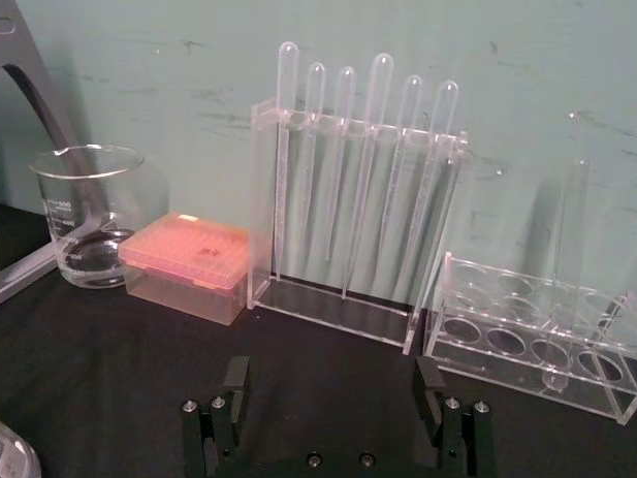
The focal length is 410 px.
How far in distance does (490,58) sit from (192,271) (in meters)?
0.290

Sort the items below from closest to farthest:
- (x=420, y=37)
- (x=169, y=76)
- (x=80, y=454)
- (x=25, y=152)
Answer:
1. (x=80, y=454)
2. (x=420, y=37)
3. (x=169, y=76)
4. (x=25, y=152)

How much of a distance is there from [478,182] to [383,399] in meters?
0.193

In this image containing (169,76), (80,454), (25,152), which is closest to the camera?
(80,454)

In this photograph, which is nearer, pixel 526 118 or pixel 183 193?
pixel 526 118

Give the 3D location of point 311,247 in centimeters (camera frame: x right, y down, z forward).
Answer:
(-0.7, 0.8, 41.6)

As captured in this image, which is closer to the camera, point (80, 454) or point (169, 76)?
point (80, 454)

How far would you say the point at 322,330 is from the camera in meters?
0.370

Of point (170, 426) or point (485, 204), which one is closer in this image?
point (170, 426)

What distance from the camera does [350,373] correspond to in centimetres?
33.0

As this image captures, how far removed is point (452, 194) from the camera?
0.333 meters

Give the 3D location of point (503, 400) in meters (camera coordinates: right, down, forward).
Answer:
(0.145, 0.126, 0.317)

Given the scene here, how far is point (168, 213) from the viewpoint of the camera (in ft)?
1.483

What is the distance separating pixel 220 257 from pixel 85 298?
0.446 ft

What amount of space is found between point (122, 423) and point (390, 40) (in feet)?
1.108

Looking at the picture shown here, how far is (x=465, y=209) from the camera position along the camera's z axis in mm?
358

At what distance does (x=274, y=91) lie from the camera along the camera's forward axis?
0.358m

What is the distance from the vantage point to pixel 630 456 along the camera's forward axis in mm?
290

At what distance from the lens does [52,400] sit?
28.0 cm

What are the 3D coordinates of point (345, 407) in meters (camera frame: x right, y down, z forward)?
(0.020, 0.125, 0.301)

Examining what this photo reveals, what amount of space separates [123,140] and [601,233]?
45.9cm

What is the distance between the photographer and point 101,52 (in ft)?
1.265

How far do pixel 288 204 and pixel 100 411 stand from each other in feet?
0.759
